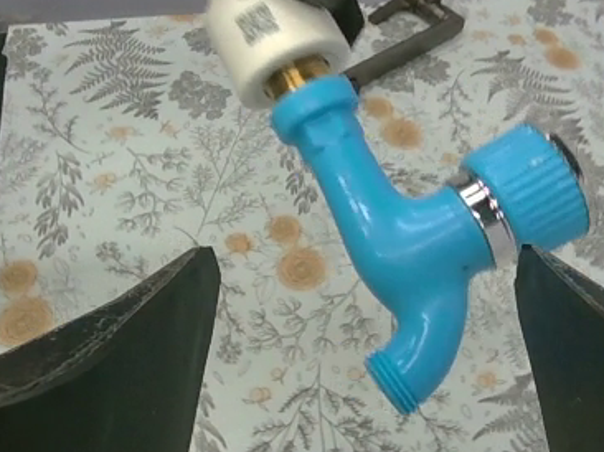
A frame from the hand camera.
- Using the usual image convention with the origin at the top-left corner, which has a smaller row index: the blue faucet seen at (x=416, y=248) or the white fitting seen at (x=263, y=28)?
= the white fitting
- If this photo were printed on thin paper and viewed through the back against a light, would the white fitting seen at (x=263, y=28) appear to the right or left of the blue faucet seen at (x=416, y=248)?
= right
- Is the horizontal gap from the blue faucet seen at (x=416, y=248) to the right edge bigger than half the image width?
= no
